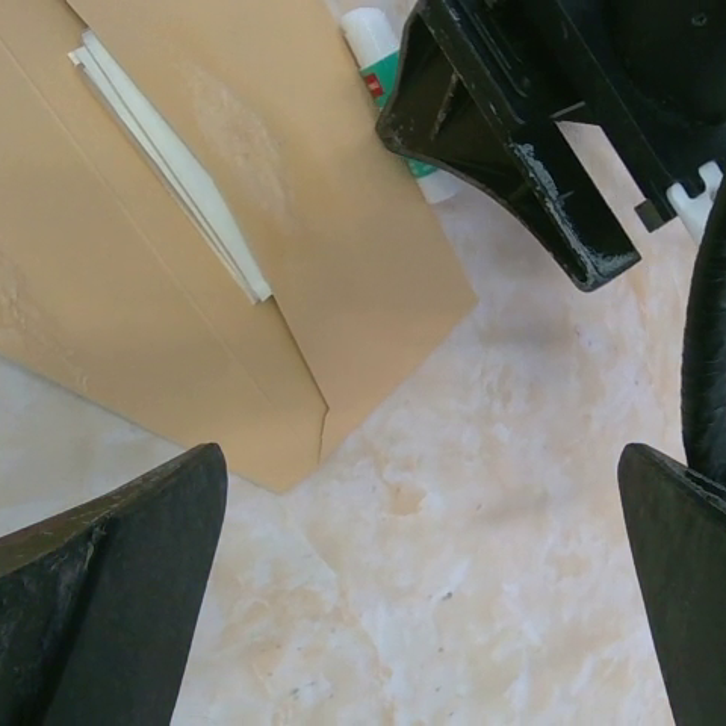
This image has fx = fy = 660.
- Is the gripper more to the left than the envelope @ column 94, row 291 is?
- No.
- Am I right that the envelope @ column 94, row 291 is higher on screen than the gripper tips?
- Yes.
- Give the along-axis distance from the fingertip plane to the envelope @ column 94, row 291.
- 2.7 in.
